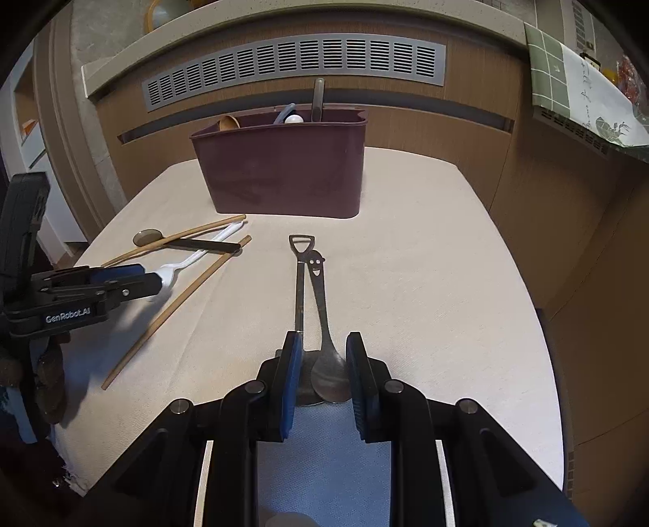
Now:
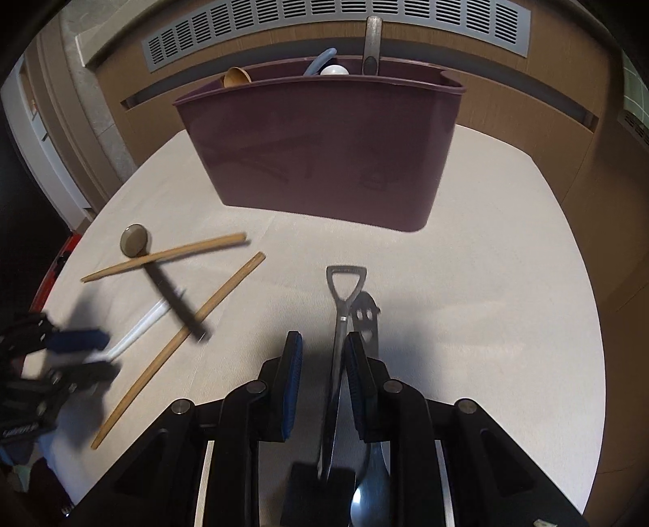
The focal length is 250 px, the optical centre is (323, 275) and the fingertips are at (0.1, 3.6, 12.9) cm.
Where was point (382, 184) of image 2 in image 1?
[327, 191]
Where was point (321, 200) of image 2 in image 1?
[286, 203]
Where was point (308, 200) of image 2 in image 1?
[278, 205]
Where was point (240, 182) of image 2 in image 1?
[232, 195]
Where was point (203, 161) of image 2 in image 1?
[207, 181]
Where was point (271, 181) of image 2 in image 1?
[254, 192]
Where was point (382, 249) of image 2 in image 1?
[326, 229]
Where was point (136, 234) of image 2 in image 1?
[149, 233]
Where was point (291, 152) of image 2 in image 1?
[267, 172]
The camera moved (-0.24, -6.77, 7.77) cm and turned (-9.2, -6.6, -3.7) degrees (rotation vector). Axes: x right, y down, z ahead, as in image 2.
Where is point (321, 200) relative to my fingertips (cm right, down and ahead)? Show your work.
Same point in image 1: (286, 203)
Lens distortion: small
Without the rotation = (286, 203) rotated by (9.2, 6.6, 3.7) degrees = (320, 156)
Disparity in y = 156 − 200 = -44 px
Pixels from centre = 156 − 275 = -119 px
Depth = (focal length × move down − pixels from centre × move ahead) ÷ disparity = (250 × (-6.77) − (-119) × 7.77) ÷ (-44) = (-1692.5 − (-924.63)) ÷ (-44) = -767.87 ÷ (-44) = 17.5 cm
Right of the camera = (x − centre x) × depth ÷ focal length = (321 − 323) × 17.5 ÷ 250 = -0.1 cm
Down from the camera = (y − centre y) × depth ÷ focal length = (200 − 275) × 17.5 ÷ 250 = -5.2 cm
From the fingertips = (right, down, depth) − fingertips = (-0.1, -5.2, 17.5) − (0.1, 3.6, 12.9) = (-0.2, -8.8, 4.6) cm
Is that point where the fingertips would close? no
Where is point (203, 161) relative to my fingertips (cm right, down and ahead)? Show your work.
Same point in image 1: (207, 181)
Lens distortion: too large to triangulate
Estimated depth ≈ 16.5 cm
Right of the camera ≈ -9.3 cm
Down from the camera ≈ -8.9 cm
From the fingertips = (right, down, depth) − fingertips = (-9.3, -8.9, 16.5) − (0.1, 3.6, 12.9) = (-9.4, -12.5, 3.6) cm
Is that point where the fingertips would close? no
